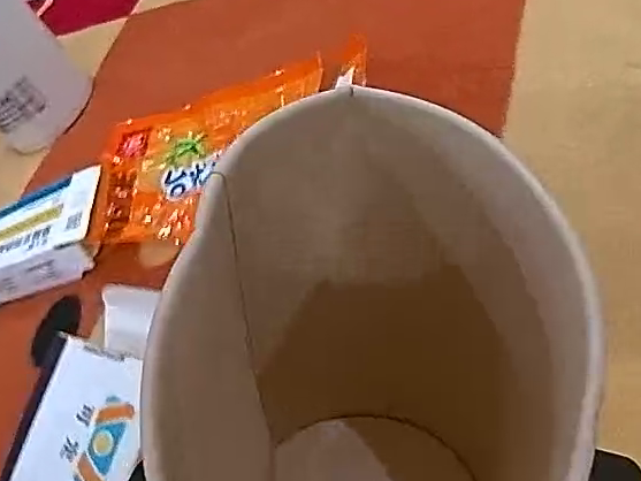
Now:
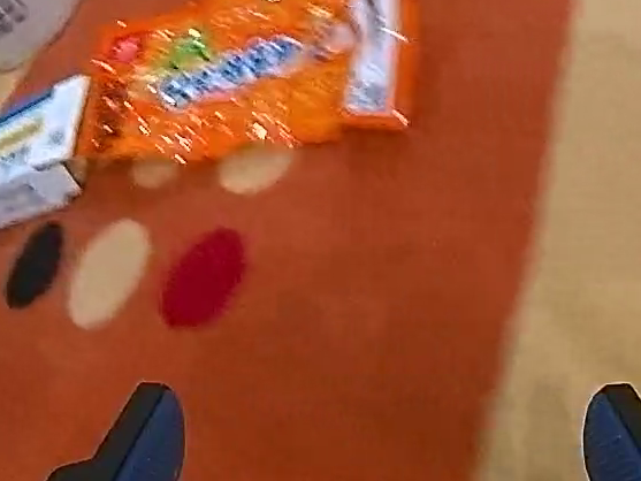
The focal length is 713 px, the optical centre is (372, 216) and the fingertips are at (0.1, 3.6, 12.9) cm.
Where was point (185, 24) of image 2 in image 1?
[183, 125]
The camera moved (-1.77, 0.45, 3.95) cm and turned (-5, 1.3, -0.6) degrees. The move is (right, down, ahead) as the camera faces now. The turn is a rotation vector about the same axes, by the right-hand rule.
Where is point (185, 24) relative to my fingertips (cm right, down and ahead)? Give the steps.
In image 1: (183, 125)
Lens distortion: too large to triangulate
Depth by eye ~ 24.4 cm
Right of the camera ~ -6.7 cm
Down from the camera ~ -6.9 cm
Offset = (right, down, depth) - fingertips = (-6.7, -6.9, 24.4) - (0.1, 3.6, 12.9) = (-6.8, -10.5, 11.5) cm
If I closed now, would that point be between the fingertips? no
